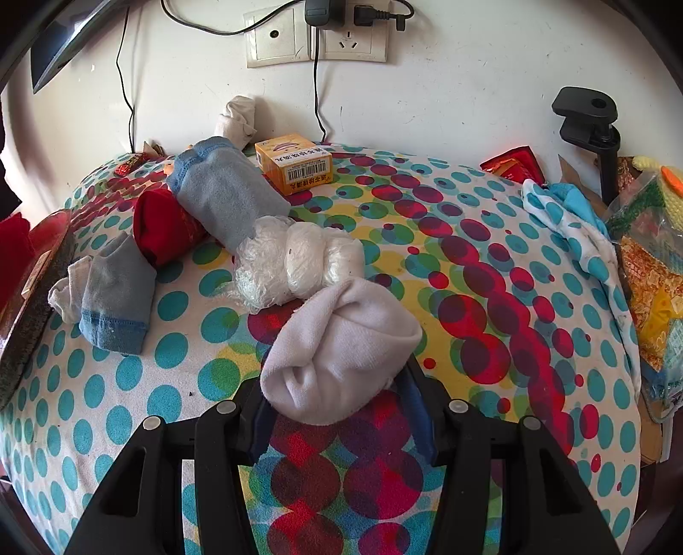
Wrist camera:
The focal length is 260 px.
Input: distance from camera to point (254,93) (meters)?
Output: 0.222
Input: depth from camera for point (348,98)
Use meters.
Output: 0.216
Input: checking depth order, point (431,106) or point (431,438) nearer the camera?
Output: point (431,438)
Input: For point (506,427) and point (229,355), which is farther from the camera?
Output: point (229,355)
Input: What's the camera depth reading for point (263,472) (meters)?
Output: 0.082
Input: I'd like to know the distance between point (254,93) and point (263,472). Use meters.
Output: 0.330
